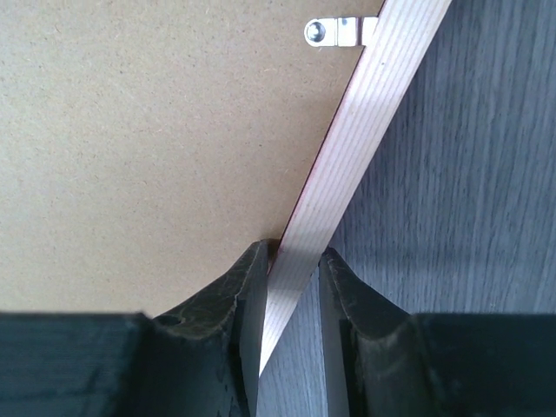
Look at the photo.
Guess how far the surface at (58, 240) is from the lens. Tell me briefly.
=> I'd say 6.9 inches.
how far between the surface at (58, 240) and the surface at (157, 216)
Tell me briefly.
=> I get 2.1 inches.
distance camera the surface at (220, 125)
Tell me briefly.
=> Somewhere near 5.4 inches.
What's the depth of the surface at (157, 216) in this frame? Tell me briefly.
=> About 6.3 inches.
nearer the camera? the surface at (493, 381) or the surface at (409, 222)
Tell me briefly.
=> The surface at (493, 381) is closer to the camera.
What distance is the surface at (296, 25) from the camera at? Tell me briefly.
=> It's 4.6 inches away.
